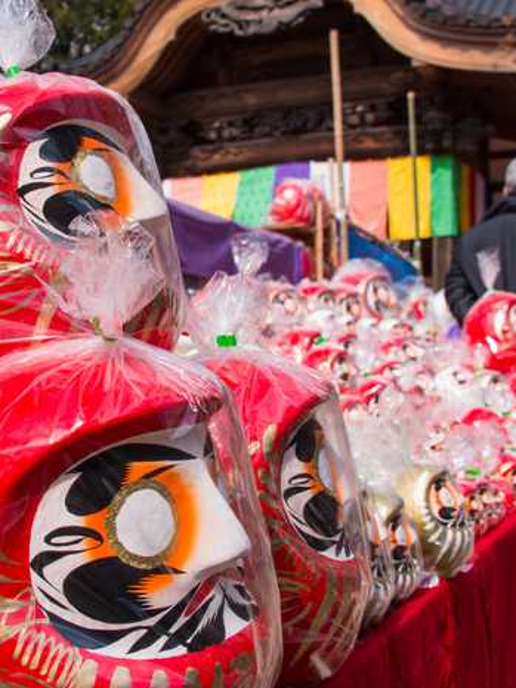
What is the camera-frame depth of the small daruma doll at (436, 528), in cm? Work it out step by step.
Edge pixels: (420, 465), (458, 573)
Physical span across the view ≈ 26.0 cm
Apparent span = √((458 − 420)² + (573 − 465)²) = 114 px
Focal length ≈ 920 px
Depth = focal length × physical span ÷ apparent span = 920 × 26.0 ÷ 114 = 209.8 cm
